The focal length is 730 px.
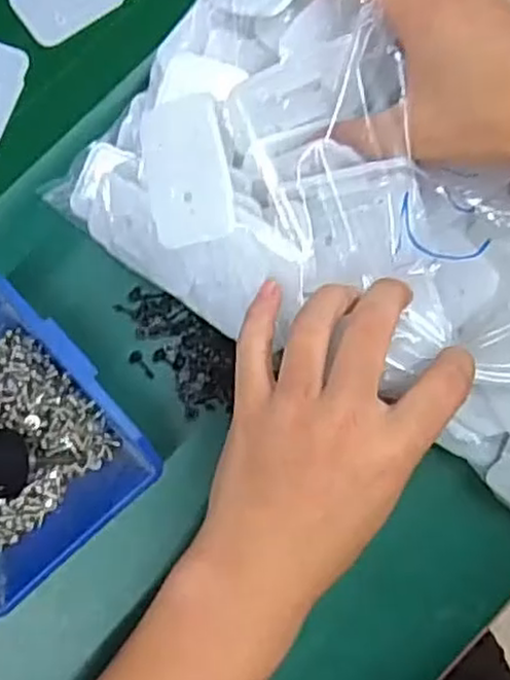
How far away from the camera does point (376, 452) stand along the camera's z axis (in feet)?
0.981

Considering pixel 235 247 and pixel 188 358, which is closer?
pixel 235 247

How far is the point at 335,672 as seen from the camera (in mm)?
394

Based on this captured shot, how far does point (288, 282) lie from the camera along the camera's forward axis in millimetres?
349

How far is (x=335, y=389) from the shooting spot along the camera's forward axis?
0.996ft

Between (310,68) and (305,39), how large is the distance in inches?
0.54

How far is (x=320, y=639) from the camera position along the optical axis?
0.398 m

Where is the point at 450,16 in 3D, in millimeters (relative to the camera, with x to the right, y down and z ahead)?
(85, -141, 323)

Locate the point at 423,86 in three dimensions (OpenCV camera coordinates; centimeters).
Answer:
(7.4, -11.2, 32.6)

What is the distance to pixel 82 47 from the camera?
0.409m

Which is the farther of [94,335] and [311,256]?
[94,335]

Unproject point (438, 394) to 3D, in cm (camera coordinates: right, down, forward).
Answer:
(7.6, 2.2, 30.9)

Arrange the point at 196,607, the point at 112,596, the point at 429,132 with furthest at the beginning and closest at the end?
the point at 112,596 > the point at 429,132 > the point at 196,607

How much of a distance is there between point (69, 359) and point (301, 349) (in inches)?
4.17

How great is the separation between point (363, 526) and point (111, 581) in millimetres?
151

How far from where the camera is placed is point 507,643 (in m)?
1.171

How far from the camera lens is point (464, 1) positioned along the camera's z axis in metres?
0.325

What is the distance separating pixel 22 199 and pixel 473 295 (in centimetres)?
24.1

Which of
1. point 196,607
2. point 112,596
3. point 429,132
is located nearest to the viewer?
point 196,607

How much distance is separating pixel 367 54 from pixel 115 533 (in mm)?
268

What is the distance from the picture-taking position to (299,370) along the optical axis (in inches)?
12.19

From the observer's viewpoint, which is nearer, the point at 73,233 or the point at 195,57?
the point at 195,57

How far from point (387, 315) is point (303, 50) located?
13.3cm
